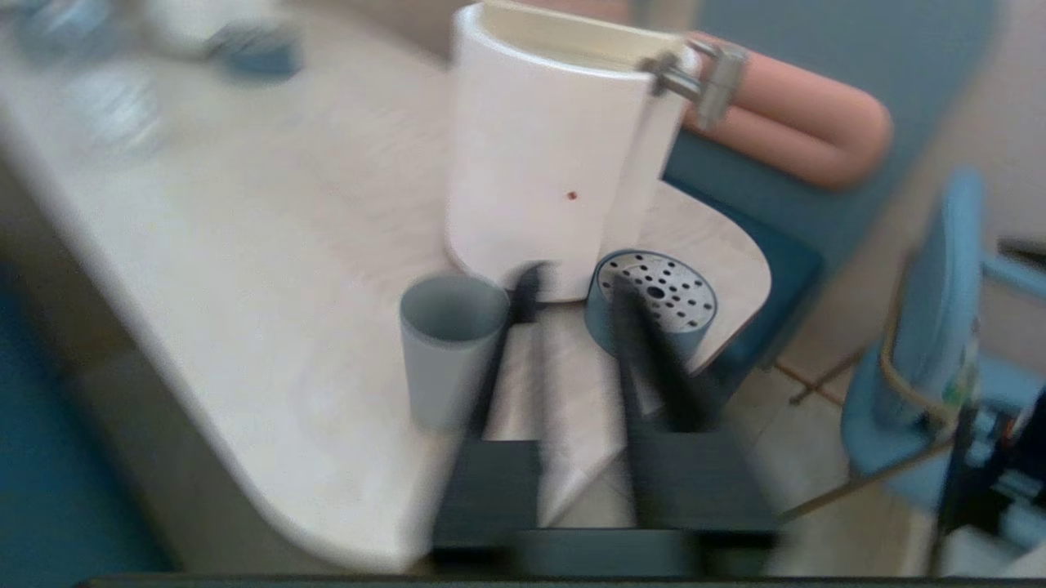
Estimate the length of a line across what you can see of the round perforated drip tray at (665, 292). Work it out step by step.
Physical span ≈ 11.8 cm
Edges: (604, 260), (712, 317)
Apparent span = √((712 − 604)² + (317 − 260)²) = 122 px
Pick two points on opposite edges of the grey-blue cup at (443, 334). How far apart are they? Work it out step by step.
Physical span ≈ 11.1 cm
Edges: (412, 410), (467, 276)
Apparent span = √((467 − 412)² + (410 − 276)²) = 145 px
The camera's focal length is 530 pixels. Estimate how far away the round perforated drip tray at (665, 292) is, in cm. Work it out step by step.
Distance = focal length × physical span / apparent span = 530 × 11.8 / 122 = 51.3 cm
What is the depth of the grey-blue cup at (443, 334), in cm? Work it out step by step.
Distance = focal length × physical span / apparent span = 530 × 11.1 / 145 = 40.6 cm
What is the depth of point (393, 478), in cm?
38.2
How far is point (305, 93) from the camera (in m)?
0.843
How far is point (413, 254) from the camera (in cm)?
58.5
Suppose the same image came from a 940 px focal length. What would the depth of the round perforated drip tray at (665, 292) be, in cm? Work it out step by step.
Distance = focal length × physical span / apparent span = 940 × 11.8 / 122 = 90.9 cm
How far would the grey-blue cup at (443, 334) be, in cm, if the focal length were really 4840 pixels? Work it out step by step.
Distance = focal length × physical span / apparent span = 4840 × 11.1 / 145 = 370.5 cm
